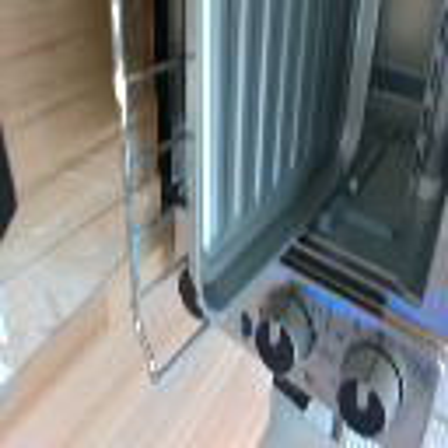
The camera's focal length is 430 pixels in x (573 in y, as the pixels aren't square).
[request] Give your best guess for how wide the round knob at pixel (285, 334) is.
[reply] 0.031 m.
[request] Estimate how far from the lens the round knob at pixel (285, 334) is.
[reply] 0.274 m.
